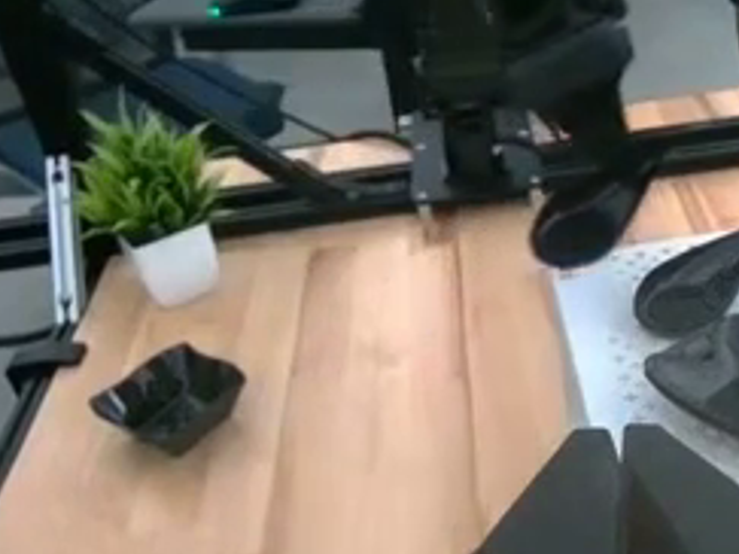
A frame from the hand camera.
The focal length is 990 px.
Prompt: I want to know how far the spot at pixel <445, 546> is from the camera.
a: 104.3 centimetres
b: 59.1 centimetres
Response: b: 59.1 centimetres

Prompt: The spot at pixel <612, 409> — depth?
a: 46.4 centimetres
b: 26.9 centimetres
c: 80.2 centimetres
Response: a: 46.4 centimetres

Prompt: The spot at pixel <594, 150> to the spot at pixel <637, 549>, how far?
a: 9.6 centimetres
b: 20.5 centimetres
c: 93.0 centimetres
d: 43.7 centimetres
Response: d: 43.7 centimetres

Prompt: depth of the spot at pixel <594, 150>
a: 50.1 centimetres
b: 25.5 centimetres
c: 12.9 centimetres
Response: a: 50.1 centimetres

